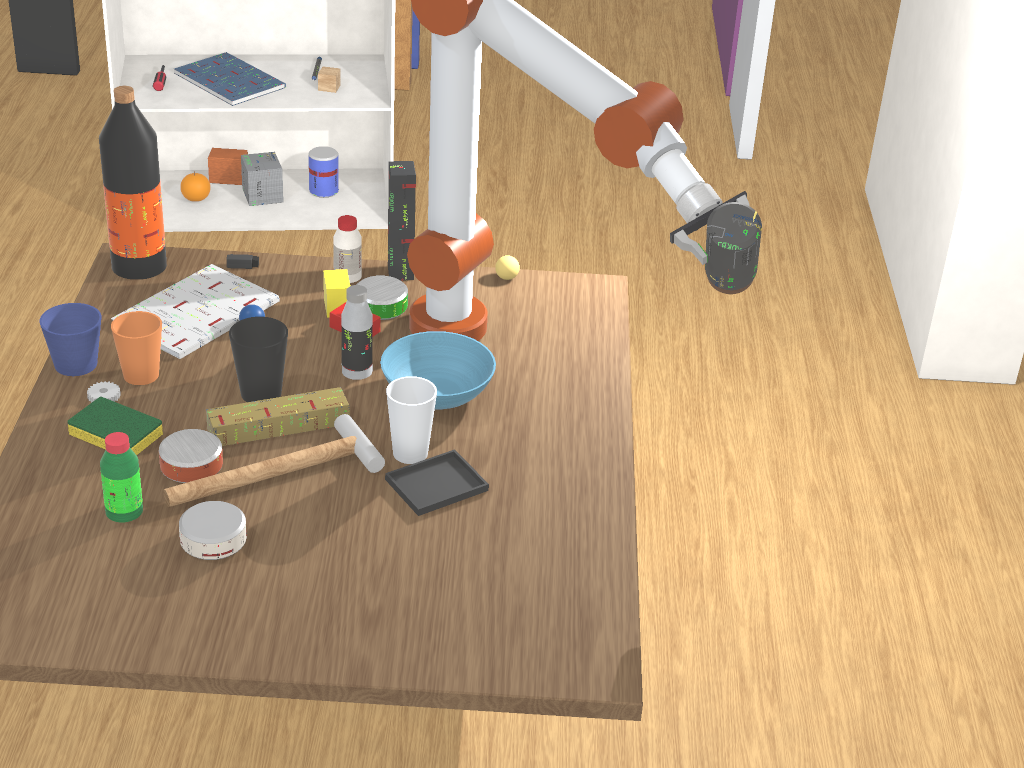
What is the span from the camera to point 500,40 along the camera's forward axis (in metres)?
2.289

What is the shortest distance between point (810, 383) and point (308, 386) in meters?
1.507

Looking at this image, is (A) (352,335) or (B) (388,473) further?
(A) (352,335)

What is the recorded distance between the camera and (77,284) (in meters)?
3.812

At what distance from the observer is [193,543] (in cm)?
212.1

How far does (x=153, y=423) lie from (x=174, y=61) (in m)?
1.951

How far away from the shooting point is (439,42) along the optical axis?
231.1 centimetres

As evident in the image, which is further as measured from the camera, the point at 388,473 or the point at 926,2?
the point at 926,2

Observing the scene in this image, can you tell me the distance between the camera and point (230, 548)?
213.3 centimetres

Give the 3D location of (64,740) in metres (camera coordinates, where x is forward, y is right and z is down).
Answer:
(2.685, -0.720, 0.573)

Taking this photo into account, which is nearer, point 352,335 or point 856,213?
point 352,335

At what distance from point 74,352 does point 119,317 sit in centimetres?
8.2

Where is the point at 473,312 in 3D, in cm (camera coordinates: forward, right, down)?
(258.7, -6.0, -11.1)

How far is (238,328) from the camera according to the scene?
2.402 meters

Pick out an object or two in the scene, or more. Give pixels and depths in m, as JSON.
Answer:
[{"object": "cup", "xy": [259, 356], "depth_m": 2.357}]

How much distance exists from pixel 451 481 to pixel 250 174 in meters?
1.989

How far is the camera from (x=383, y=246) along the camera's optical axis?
13.195 feet

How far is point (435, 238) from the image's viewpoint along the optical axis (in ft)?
8.092
